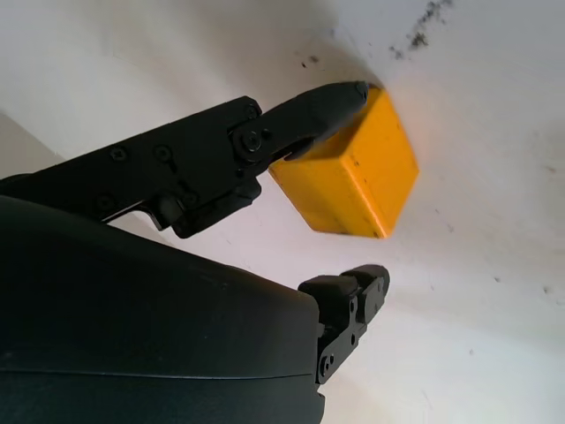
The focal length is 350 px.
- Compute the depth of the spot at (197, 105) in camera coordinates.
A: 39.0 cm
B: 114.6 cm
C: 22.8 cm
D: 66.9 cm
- C: 22.8 cm
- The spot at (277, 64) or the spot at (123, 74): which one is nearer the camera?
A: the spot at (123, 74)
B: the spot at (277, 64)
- B: the spot at (277, 64)
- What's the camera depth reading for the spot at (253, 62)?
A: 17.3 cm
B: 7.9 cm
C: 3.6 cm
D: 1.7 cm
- A: 17.3 cm
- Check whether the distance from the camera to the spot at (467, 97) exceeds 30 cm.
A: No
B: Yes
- A: No
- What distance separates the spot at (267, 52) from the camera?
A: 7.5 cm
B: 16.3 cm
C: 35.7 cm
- B: 16.3 cm
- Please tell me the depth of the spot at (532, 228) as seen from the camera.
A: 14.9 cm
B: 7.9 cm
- A: 14.9 cm
